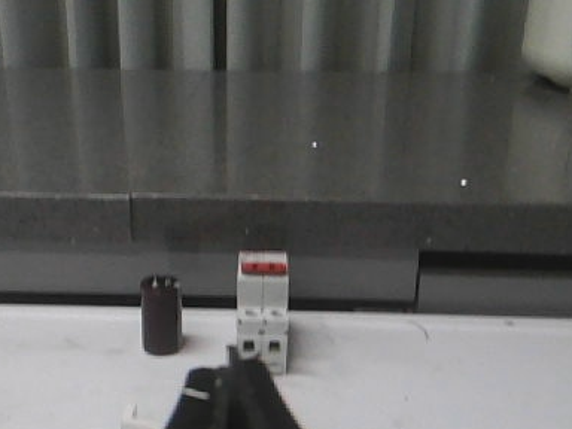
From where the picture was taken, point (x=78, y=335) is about 55 centimeters away.
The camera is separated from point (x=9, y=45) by 113 centimeters.
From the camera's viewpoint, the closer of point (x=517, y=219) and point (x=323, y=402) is point (x=323, y=402).
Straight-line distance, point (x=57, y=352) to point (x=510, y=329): 34 centimeters.
